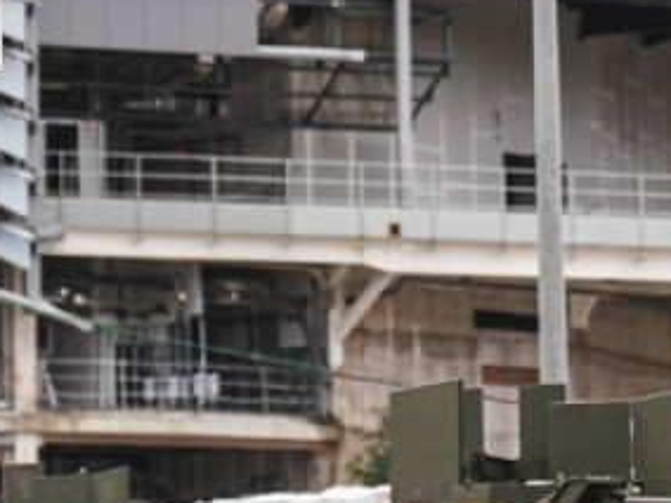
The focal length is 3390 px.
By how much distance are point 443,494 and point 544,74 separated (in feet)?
25.1

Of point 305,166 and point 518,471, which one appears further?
point 305,166

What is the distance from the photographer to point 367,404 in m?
63.6

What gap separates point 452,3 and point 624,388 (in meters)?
8.62

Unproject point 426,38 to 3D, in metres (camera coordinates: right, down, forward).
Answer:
(1.83, -4.26, 68.09)

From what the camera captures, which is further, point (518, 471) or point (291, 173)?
point (291, 173)

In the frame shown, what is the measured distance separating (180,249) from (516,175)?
1011 cm

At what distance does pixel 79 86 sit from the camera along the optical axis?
6572 centimetres

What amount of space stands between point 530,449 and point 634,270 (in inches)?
1878

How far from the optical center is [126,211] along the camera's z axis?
60.9 metres

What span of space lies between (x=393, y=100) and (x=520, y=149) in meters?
3.28

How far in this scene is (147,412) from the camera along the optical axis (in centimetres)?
6010

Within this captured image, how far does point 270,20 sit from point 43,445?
1086 centimetres

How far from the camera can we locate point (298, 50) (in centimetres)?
6269

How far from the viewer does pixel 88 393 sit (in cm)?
6186

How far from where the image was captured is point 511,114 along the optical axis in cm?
6912

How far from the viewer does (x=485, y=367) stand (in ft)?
221

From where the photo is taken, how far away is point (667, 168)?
72.1m

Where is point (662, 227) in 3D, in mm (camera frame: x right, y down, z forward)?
(6023, -436, 62229)

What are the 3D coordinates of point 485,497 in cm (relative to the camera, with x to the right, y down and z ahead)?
(65, 106, 1457)
